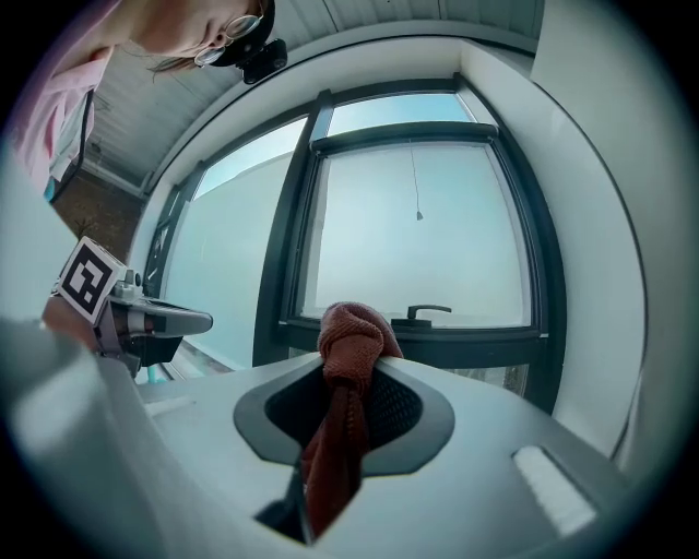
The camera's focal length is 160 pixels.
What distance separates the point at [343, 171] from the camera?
679 mm

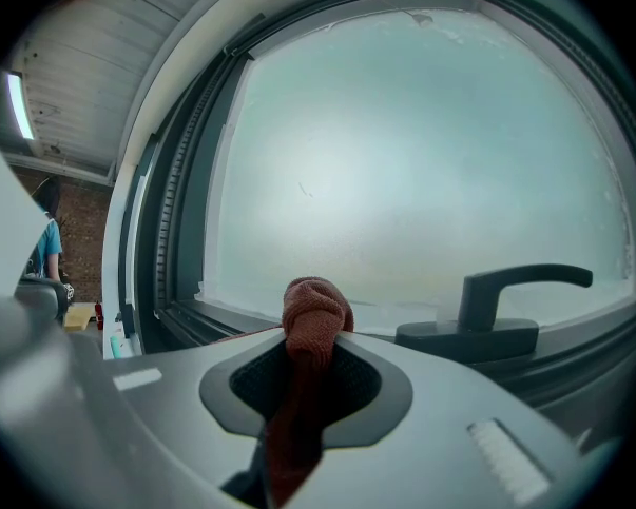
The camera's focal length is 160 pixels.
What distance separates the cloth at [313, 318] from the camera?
85 mm

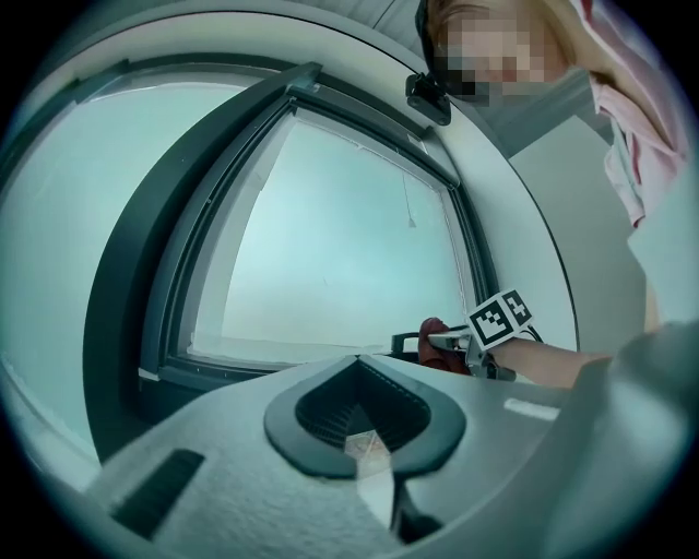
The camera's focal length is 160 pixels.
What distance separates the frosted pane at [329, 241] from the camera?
362 mm

